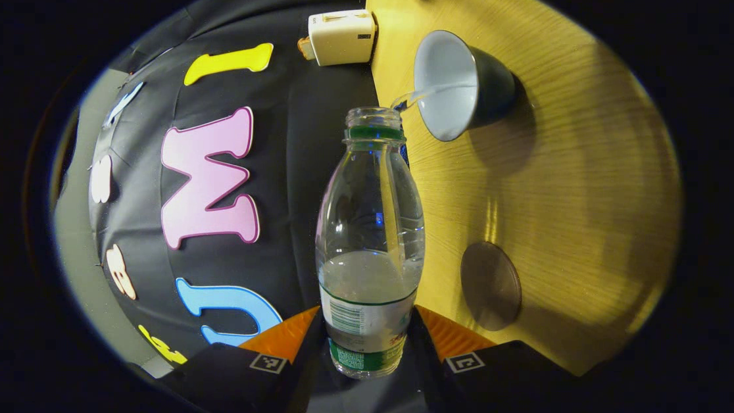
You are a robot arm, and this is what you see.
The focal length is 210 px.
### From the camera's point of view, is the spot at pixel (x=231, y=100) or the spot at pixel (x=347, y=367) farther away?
the spot at pixel (x=231, y=100)

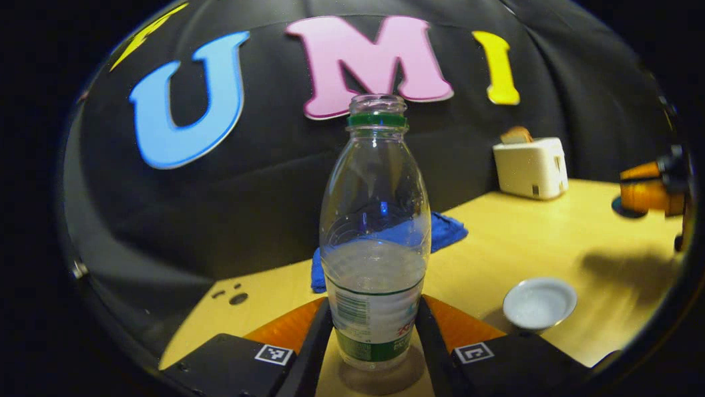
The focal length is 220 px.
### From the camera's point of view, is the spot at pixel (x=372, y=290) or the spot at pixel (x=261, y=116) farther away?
the spot at pixel (x=261, y=116)

